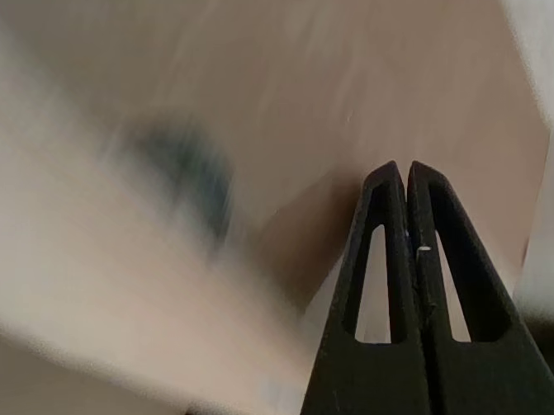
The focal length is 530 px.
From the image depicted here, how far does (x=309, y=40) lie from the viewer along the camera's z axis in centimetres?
11.2

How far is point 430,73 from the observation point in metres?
0.15

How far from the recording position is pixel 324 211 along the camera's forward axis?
0.382 feet

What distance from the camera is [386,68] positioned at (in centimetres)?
13.1

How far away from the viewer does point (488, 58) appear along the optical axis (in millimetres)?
179

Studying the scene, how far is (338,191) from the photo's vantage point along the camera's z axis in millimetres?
119

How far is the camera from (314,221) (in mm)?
115

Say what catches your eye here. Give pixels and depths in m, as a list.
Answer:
- cardboard (325, 63): 0.115 m

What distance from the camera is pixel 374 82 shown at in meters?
0.13
